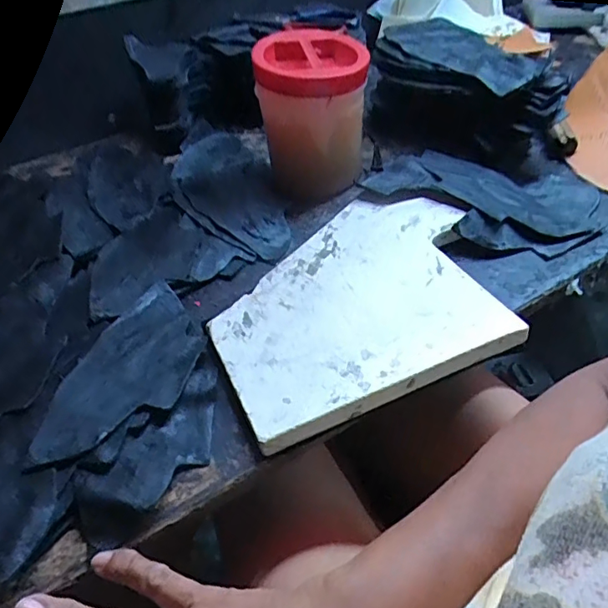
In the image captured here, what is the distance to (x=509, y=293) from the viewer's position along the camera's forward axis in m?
0.458

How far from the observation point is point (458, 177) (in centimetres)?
54.3

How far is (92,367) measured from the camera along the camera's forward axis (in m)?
0.407

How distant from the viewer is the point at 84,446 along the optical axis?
34.5 cm

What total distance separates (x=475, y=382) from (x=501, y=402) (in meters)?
0.030

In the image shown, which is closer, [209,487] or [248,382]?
[209,487]

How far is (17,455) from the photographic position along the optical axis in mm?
344

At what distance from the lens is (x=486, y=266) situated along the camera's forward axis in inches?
19.15

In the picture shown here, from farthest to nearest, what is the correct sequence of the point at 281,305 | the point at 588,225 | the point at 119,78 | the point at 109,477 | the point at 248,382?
1. the point at 119,78
2. the point at 588,225
3. the point at 281,305
4. the point at 248,382
5. the point at 109,477

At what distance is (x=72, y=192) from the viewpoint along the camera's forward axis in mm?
615

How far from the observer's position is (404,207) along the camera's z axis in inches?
20.92

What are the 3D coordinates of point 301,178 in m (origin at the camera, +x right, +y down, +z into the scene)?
(-0.003, -0.141, 0.580)

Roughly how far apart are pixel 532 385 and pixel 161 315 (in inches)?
32.76

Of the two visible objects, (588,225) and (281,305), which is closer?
(281,305)

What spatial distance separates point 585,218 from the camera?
0.521m

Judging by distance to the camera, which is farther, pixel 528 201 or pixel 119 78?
pixel 119 78

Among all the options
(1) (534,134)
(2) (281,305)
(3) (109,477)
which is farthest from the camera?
(1) (534,134)

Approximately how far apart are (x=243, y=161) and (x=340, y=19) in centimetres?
22.8

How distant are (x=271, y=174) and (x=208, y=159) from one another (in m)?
0.111

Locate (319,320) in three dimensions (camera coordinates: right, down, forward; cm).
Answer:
(1.3, 1.3, 42.3)

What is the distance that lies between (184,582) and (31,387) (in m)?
0.214

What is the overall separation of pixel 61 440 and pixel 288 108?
366 mm

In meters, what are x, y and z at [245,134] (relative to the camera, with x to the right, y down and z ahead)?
(-0.082, -0.238, 0.726)
